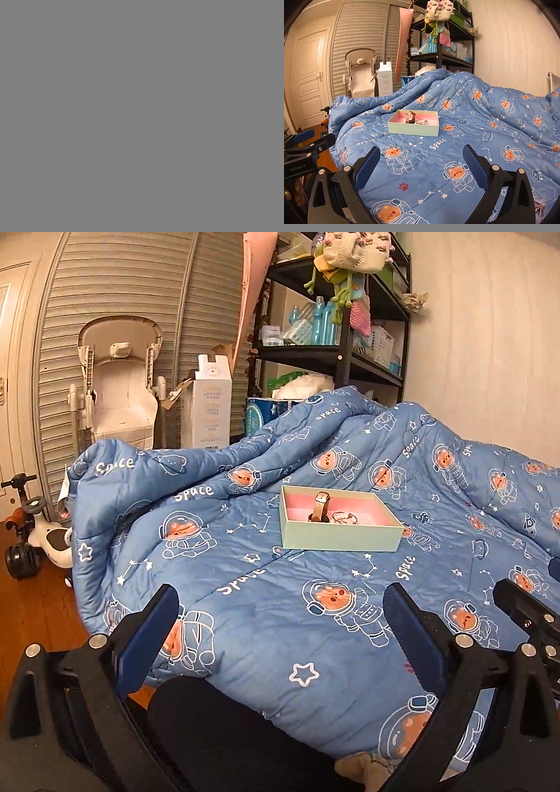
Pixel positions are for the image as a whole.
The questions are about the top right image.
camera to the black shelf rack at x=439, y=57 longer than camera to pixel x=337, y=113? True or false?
True

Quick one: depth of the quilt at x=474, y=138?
377 mm

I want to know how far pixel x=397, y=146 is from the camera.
329 mm

